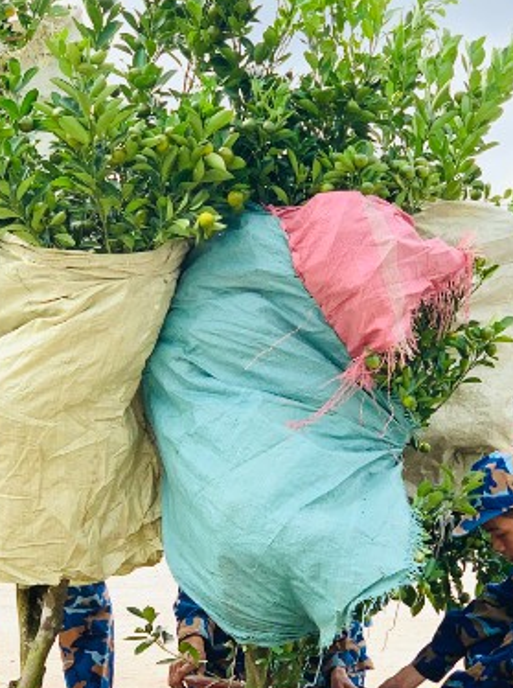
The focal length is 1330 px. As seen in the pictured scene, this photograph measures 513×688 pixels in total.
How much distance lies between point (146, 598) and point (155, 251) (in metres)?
6.36

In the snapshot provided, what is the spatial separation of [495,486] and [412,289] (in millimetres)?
720

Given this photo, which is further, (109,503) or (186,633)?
(186,633)

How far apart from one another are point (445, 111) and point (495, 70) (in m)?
0.16

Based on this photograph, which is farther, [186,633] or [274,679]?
[186,633]

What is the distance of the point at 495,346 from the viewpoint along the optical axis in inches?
139

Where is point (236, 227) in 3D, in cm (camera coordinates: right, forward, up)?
(-5, 341, 30)

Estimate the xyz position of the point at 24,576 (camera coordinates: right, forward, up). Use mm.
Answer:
(-576, 3282, -578)

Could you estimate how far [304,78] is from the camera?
3.54m

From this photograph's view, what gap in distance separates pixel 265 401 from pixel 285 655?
652 millimetres

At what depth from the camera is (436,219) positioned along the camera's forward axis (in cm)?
360

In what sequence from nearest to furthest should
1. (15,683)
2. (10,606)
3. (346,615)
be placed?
(346,615) → (15,683) → (10,606)

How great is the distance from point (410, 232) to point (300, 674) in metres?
1.19

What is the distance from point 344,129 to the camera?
3555 mm

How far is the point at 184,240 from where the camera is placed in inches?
133

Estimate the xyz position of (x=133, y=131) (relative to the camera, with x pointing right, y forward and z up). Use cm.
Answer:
(-29, 317, 50)

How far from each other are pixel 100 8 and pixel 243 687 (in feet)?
6.27

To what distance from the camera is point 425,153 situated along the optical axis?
11.6ft

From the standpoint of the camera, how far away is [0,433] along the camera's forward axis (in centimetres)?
320

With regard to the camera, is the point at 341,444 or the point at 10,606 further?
the point at 10,606

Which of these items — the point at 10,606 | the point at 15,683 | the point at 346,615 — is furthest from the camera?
the point at 10,606

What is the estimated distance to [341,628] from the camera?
3088 millimetres

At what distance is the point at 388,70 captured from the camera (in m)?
3.53
